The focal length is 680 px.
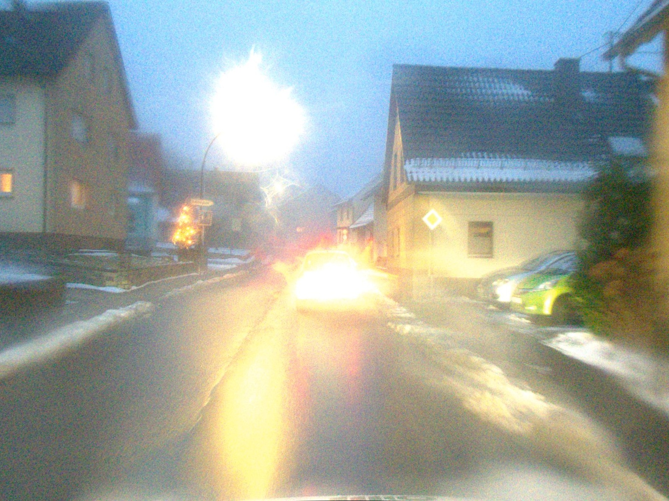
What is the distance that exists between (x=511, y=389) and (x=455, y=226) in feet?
39.6

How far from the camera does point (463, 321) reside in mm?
13145

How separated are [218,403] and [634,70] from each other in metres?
7.71

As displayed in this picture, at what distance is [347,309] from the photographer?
52.4ft

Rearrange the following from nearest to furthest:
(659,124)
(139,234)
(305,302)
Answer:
(659,124) → (305,302) → (139,234)

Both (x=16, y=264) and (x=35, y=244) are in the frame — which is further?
(x=35, y=244)

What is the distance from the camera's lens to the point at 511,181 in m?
18.5

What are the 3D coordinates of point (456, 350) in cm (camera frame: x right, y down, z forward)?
(167, 130, 919)

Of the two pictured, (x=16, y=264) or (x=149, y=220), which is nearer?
(x=16, y=264)

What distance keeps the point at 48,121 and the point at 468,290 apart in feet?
55.7

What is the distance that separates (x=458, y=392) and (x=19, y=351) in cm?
594

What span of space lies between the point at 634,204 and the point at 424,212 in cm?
865

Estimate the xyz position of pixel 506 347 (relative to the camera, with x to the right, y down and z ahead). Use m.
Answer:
(2.50, 1.34, 9.74)

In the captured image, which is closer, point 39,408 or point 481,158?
point 39,408

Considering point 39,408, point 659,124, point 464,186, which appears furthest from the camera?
point 464,186

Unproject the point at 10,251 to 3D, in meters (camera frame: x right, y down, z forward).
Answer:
(-10.62, 0.02, 22.37)

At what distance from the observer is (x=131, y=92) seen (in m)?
33.7

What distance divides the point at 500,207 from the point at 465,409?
13360 mm

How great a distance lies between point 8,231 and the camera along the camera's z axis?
25.6 meters

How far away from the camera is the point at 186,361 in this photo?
9.03 m

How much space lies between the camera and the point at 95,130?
97.1 ft

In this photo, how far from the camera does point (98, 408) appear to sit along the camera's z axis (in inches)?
264

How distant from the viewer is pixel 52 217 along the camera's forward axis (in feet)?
84.1
